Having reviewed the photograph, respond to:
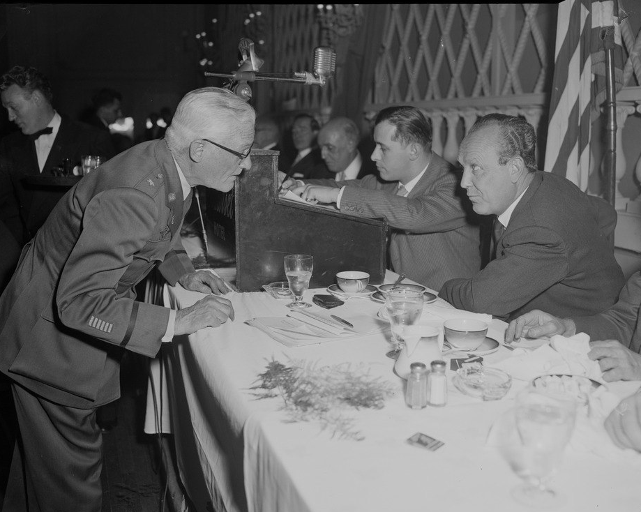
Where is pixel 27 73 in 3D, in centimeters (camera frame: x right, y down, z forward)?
(-172, -107, 351)

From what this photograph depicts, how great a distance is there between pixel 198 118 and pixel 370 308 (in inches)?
32.9

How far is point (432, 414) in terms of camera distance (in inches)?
48.2

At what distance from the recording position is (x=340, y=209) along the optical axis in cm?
271

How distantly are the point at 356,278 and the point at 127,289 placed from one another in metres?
0.82

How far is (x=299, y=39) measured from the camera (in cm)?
832

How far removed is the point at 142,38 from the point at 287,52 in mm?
2415

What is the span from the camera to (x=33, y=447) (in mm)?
1931

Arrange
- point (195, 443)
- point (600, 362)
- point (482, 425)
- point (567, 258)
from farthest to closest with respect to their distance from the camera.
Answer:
1. point (567, 258)
2. point (195, 443)
3. point (600, 362)
4. point (482, 425)

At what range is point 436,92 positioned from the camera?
5.77m

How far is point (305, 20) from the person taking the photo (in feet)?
27.5

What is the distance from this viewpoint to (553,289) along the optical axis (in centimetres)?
227

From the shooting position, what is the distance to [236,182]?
2.20 metres

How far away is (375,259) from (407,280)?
0.61ft

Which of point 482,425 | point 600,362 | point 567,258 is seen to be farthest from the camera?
point 567,258

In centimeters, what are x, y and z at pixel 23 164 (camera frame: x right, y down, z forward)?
(-183, -56, 367)

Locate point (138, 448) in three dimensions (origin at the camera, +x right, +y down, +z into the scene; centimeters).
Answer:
(-88, 93, 287)

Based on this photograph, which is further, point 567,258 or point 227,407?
point 567,258

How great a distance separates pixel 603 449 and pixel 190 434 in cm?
127

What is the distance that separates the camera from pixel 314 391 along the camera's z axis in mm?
1335

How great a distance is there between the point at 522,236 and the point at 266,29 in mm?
7764

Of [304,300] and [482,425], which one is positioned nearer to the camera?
[482,425]
